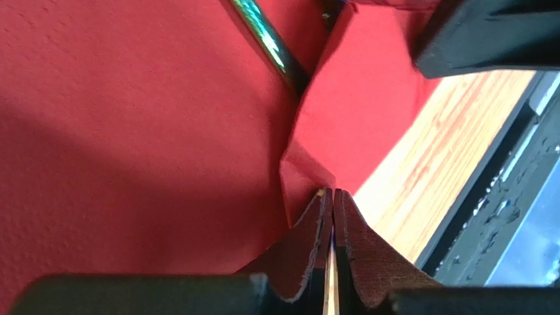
Say whether the arm needs to shift left or right to align with the utensil handles at (244, 6).
A) left
B) right
Answer: A)
what depth is the utensil handles at (244, 6) at
A) 3.9 inches
B) 5.9 inches
Answer: A)
